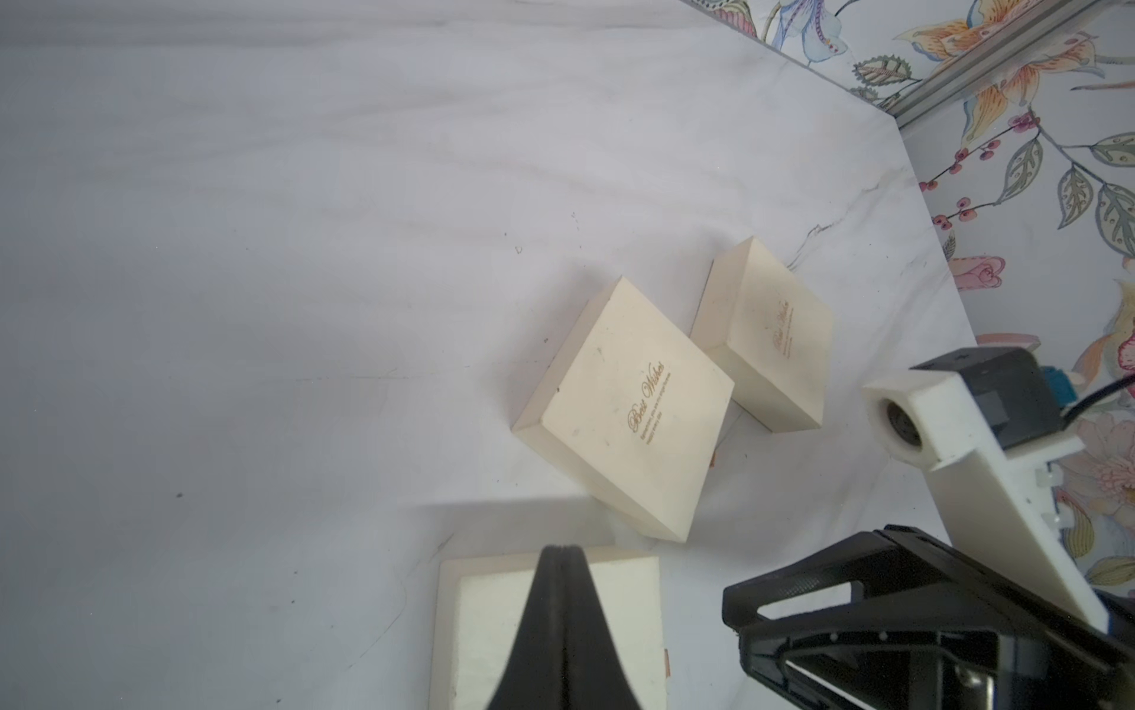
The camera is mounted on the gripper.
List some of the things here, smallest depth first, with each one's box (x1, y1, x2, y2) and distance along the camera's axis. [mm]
1. cream gift box: [429, 547, 667, 710], 140 mm
2. cream gift box: [513, 278, 733, 542], 191 mm
3. cream gift box: [690, 238, 834, 432], 254 mm

